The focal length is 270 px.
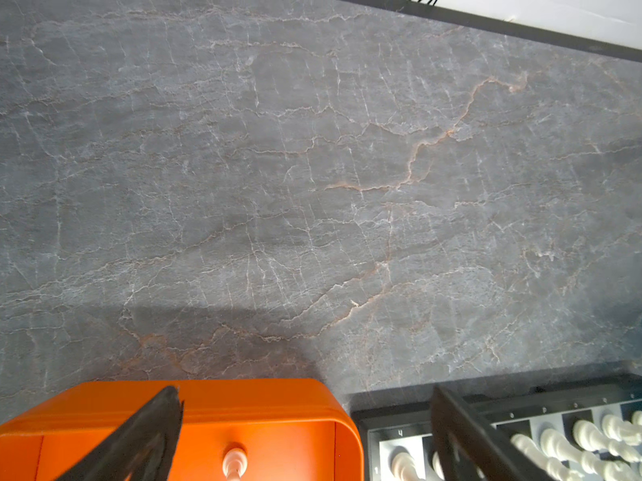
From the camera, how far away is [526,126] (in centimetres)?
28.9

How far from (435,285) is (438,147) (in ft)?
0.39

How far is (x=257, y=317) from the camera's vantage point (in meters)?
0.20

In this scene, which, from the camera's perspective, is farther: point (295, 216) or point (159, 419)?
point (295, 216)

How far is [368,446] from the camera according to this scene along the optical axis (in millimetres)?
184

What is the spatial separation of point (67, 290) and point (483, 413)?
0.31m

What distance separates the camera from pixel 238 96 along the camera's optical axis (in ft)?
0.71

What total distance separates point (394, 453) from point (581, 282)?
0.789 feet

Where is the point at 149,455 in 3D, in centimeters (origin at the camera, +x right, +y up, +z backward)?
(-4.9, -5.7, -7.2)

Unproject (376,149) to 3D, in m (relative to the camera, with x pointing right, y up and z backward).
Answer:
(0.048, 0.075, -0.242)

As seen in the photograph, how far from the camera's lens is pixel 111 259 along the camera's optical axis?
17.7cm

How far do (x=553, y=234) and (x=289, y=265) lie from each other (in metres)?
0.26

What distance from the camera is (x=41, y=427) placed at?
111 millimetres

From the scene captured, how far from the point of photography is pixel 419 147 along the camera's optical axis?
0.830 ft

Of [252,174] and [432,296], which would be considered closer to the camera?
[252,174]

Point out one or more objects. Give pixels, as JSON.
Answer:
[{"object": "orange tray", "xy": [258, 401]}]

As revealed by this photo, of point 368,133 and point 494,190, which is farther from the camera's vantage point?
point 494,190

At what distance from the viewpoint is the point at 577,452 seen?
0.20 m
